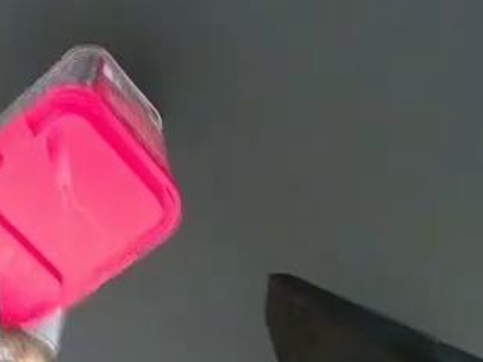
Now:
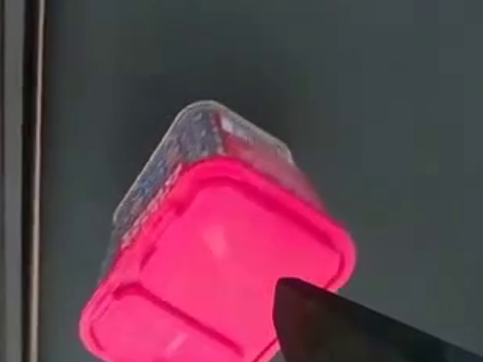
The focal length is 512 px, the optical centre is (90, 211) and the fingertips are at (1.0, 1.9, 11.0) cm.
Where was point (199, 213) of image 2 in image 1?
[51, 137]
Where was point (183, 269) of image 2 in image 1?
[24, 187]
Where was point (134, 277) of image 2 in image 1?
out of view
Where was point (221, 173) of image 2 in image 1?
[81, 103]
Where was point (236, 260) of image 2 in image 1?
[75, 192]
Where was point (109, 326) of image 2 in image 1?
out of view
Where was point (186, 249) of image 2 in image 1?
[31, 169]
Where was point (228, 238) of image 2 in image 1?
[72, 169]
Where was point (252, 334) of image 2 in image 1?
[75, 265]
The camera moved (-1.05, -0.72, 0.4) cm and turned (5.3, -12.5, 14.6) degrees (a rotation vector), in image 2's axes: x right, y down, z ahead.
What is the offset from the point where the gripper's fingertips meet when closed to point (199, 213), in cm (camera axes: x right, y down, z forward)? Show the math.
In image 1: (51, 137)
Lens distortion: small
Corrected for the turn = (51, 137) rotated by (-5.3, 12.5, -14.6) degrees = (151, 182)
Shift in x = 151 - 199 = -48 px
Pixels from centre = 151 - 90 = 61 px
Depth = (focal length × move right - pixels from centre × move ahead) / shift = (512 × (-1.05) - 61 × 0.4) / (-48) = (-537.6 - 24.4) / (-48) = -562 / (-48) = 11.7 cm
Right of the camera = (x - centre x) × depth / focal length = (199 - 90) × 11.7 / 512 = 2.5 cm
Down from the camera = (y - centre y) × depth / focal length = (213 - 211) × 11.7 / 512 = 0.0 cm
From the fingertips = (right, down, depth) - fingertips = (2.5, 0.0, 11.7) - (1.0, 1.9, 11.0) = (1.5, -1.9, 0.7) cm
Would the fingertips close on that exact spot? maybe
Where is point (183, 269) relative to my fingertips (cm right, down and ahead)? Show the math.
In image 1: (24, 187)
Lens distortion: small
Corrected for the turn = (24, 187) rotated by (-5.3, 12.5, -14.6) degrees = (137, 237)
Shift in x = 137 - 183 = -46 px
Pixels from centre = 137 - 90 = 47 px
Depth = (focal length × move right - pixels from centre × move ahead) / shift = (512 × (-1.05) - 47 × 0.4) / (-46) = (-537.6 - 18.8) / (-46) = -556.4 / (-46) = 12.1 cm
Right of the camera = (x - centre x) × depth / focal length = (183 - 90) × 12.1 / 512 = 2.2 cm
Down from the camera = (y - centre y) × depth / focal length = (269 - 211) × 12.1 / 512 = 1.4 cm
From the fingertips = (right, down, depth) - fingertips = (2.2, 1.4, 12.1) - (1.0, 1.9, 11.0) = (1.2, -0.5, 1.1) cm
Would the fingertips close on that exact spot? maybe
